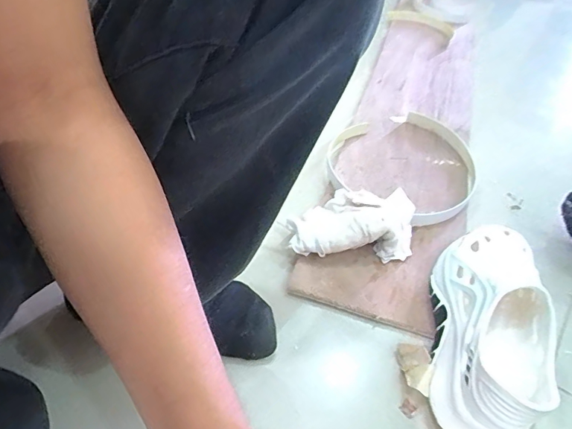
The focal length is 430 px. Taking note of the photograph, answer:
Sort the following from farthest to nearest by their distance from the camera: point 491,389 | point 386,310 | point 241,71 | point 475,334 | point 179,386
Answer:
point 386,310
point 475,334
point 491,389
point 241,71
point 179,386

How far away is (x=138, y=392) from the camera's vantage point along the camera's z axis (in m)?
0.203

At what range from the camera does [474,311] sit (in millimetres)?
446

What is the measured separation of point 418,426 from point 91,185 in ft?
1.249

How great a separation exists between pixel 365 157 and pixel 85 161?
55.6cm

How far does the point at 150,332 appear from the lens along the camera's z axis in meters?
0.195

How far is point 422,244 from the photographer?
57.5cm

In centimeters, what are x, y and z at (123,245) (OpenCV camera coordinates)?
(-7.6, 1.4, 20.2)

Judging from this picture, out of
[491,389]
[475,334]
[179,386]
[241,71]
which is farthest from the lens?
[475,334]

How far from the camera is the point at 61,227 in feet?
0.667

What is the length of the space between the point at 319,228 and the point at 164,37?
362 mm

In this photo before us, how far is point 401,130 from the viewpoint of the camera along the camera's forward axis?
0.778 meters

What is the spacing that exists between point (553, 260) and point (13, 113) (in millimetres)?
621

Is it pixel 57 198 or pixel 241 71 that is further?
pixel 241 71

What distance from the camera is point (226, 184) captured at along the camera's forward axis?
30.2 cm

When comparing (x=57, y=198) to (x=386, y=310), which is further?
(x=386, y=310)

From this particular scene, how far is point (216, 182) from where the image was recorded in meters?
0.299

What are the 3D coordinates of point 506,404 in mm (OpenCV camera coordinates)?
(184, 159, 362)

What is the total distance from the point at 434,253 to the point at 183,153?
1.282ft

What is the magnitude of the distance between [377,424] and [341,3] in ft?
1.244

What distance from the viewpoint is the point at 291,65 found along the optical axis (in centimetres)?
23.3

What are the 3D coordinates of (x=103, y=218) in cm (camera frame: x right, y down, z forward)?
(-8.6, 0.2, 20.3)
